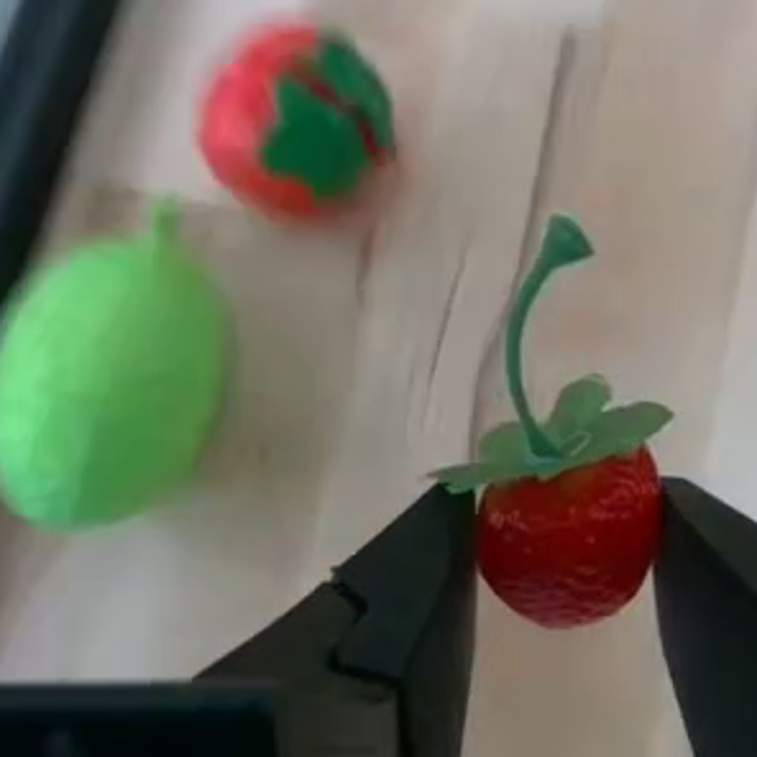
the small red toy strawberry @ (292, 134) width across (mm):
44
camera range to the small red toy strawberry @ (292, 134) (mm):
185
